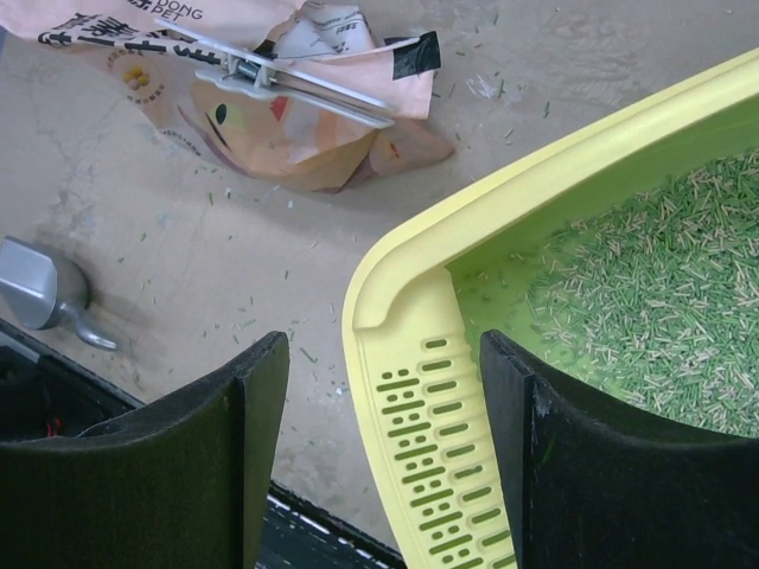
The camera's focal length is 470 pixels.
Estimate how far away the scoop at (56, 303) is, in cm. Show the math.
Actual span ≈ 6.9 cm
Endpoints: (49, 327), (69, 261)
Span in pixels = sqrt((69 - 49)^2 + (327 - 261)^2) = 69 px
Depth = focal length * actual span / span in pixels = 470 * 6.9 / 69 = 47.0 cm
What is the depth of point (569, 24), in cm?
32.4
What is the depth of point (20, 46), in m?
0.560
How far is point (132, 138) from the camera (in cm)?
48.2
